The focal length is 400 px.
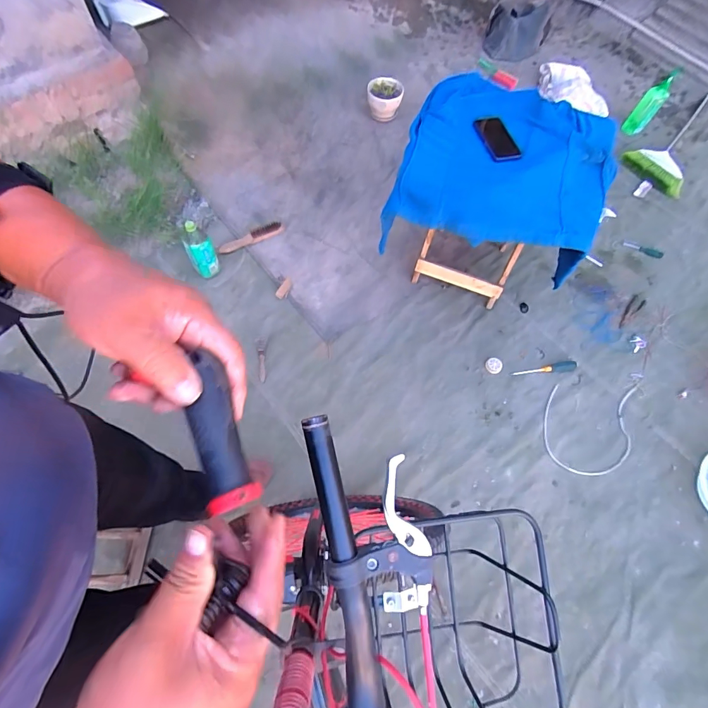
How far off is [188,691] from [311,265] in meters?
1.370

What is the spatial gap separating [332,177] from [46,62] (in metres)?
1.136

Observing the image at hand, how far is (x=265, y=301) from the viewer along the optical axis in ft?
4.722

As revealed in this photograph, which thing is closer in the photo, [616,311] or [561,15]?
[616,311]

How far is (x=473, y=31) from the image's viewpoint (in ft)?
6.268

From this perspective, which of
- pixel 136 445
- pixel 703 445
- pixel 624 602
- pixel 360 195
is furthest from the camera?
pixel 360 195

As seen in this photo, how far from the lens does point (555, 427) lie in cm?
121.9

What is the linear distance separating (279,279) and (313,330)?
24.9 cm

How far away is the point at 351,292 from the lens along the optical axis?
1406 mm

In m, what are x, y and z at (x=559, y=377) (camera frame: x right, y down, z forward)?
(0.652, 0.073, 1.277)

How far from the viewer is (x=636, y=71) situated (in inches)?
67.83

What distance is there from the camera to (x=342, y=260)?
4.831ft

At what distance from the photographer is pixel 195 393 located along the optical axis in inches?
10.22

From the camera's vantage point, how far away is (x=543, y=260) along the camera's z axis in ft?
4.699

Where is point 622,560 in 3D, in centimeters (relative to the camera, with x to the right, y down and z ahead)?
(71.2, 54.8, 106.7)

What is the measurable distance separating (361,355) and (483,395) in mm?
410

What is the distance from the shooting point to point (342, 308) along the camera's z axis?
54.96 inches

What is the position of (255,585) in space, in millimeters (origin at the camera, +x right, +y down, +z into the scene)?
(-59, 139, 242)

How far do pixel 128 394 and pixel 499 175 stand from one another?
100.8 centimetres

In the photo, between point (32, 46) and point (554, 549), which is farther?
point (32, 46)

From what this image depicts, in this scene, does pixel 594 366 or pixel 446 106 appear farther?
pixel 594 366

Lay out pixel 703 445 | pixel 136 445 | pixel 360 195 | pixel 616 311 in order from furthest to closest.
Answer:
pixel 360 195 > pixel 616 311 > pixel 703 445 > pixel 136 445

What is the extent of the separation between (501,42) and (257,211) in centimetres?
135.0
